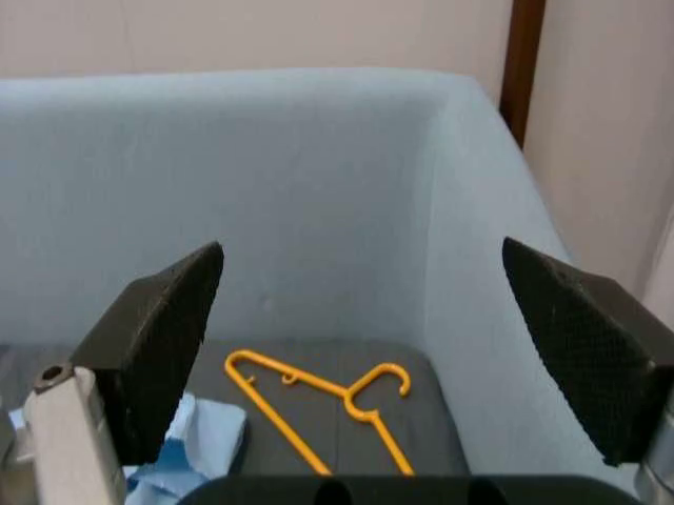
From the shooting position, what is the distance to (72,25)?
64.1cm

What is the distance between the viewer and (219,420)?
0.480m
